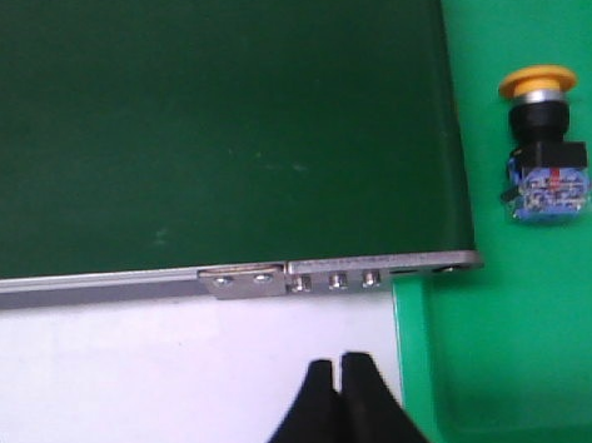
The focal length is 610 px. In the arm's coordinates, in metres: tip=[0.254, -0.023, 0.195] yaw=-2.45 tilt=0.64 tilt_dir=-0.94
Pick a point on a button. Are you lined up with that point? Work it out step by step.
Button: at (542, 144)
Spot straight below the gripper: (331, 413)
Error right in the picture ≈ 0.104 m
Error up in the picture ≈ 0.124 m
Picture right, in the arm's axes = (cos(yaw), sin(yaw)) = (cos(-2.45), sin(-2.45)) = (-0.770, -0.638)
Picture up, in the arm's axes = (-sin(yaw), cos(yaw)) = (0.638, -0.770)
Move = error right × picture right + error up × picture up = 0.104 × (-0.770, -0.638) + 0.124 × (0.638, -0.770) = (-0.001, -0.162) m
Target = tip + move = (0.254, -0.023) + (-0.001, -0.162) = (0.253, -0.185) m
Length of the move = √((-0.001)² + (-0.162)²) = 0.162 m
Lined up (within 0.02 m)? 0.162 ≥ 0.02, so no
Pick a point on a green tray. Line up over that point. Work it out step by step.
Green tray: at (590, 366)
Spot straight below the gripper: (331, 413)
Error right in the picture ≈ 0.129 m
Error up in the picture ≈ 0.021 m
Picture right, in the arm's axes = (cos(yaw), sin(yaw)) = (cos(-2.45), sin(-2.45)) = (-0.770, -0.638)
Picture up, in the arm's axes = (-sin(yaw), cos(yaw)) = (0.638, -0.770)
Move = error right × picture right + error up × picture up = 0.129 × (-0.770, -0.638) + 0.021 × (0.638, -0.770) = (-0.086, -0.098) m
Target = tip + move = (0.254, -0.023) + (-0.086, -0.098) = (0.168, -0.121) m
Length of the move = √((-0.086)² + (-0.098)²) = 0.130 m
Lined up to begin with (within 0.02 m)? 0.130 ≥ 0.02, so no
